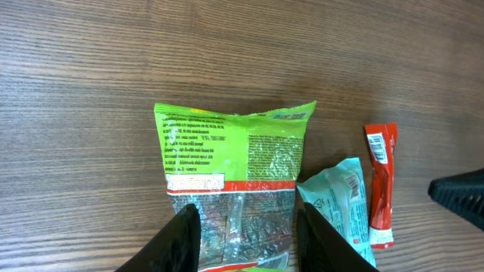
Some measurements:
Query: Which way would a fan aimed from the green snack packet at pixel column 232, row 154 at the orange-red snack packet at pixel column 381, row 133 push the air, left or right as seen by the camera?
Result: right
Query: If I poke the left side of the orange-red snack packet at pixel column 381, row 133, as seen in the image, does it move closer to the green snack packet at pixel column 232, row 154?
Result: no
